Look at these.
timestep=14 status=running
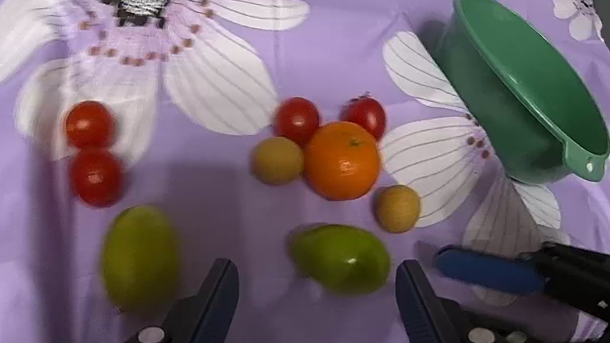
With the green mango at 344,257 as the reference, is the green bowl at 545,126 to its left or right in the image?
Right
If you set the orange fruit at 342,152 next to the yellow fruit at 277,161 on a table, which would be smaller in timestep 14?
The yellow fruit
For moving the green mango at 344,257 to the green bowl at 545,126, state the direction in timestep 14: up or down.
Up
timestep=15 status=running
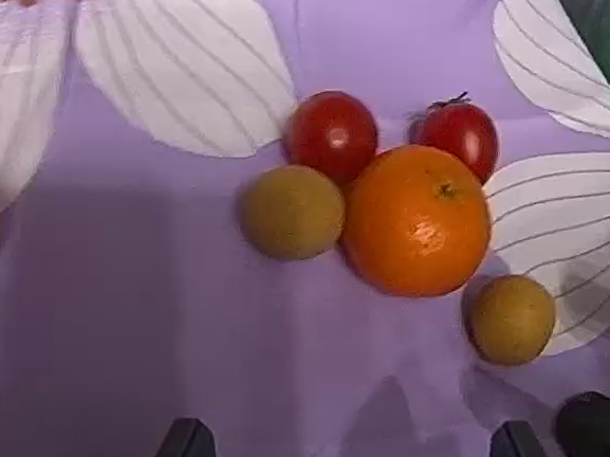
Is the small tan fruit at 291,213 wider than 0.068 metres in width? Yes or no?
No
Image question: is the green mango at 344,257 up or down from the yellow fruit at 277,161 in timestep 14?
Down
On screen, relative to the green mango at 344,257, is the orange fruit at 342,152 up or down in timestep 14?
Up
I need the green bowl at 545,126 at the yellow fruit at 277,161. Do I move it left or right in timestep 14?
Left
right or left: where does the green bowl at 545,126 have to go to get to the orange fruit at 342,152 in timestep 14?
Left
